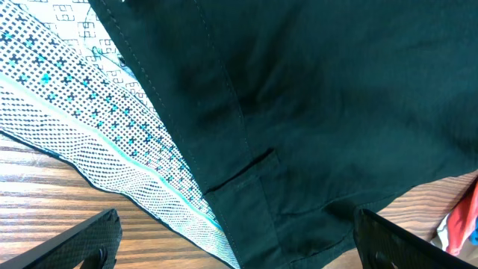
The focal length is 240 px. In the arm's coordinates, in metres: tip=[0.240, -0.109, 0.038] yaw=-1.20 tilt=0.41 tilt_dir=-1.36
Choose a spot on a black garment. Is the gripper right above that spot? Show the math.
Black garment: at (312, 93)
Spot straight below the gripper: (201, 152)
Error right in the image ~ 0.075 m
Error up in the image ~ 0.024 m
Image right, in the arm's axes = (cos(yaw), sin(yaw)) = (cos(-1.20), sin(-1.20)) = (0.362, -0.932)
Image up, in the arm's axes = (-sin(yaw), cos(yaw)) = (0.932, 0.362)
Move = error right * image right + error up * image up = 0.075 * (0.362, -0.932) + 0.024 * (0.932, 0.362) = (0.050, -0.061) m
New position = tip + move = (0.240, -0.109) + (0.050, -0.061) = (0.290, -0.170) m
Length of the move = sqrt(0.050**2 + (-0.061)**2) = 0.079 m
Lined up (within 0.02 m)? 0.079 >= 0.02, so no
